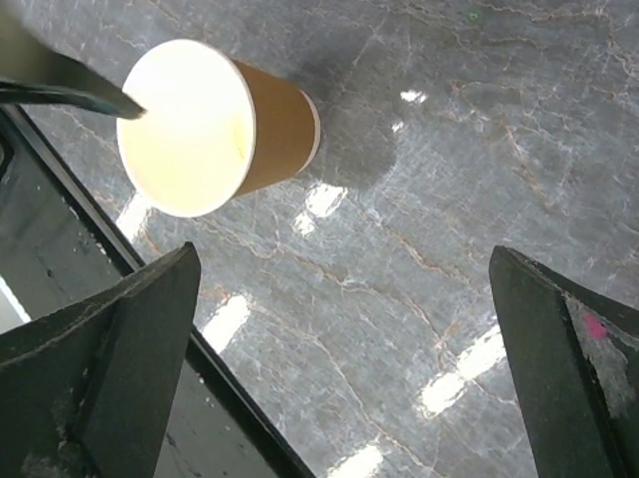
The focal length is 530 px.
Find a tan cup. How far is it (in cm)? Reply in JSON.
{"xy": [225, 130], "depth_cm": 34.4}
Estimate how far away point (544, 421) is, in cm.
11.1
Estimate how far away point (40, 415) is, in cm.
7.4
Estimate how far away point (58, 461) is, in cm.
7.9
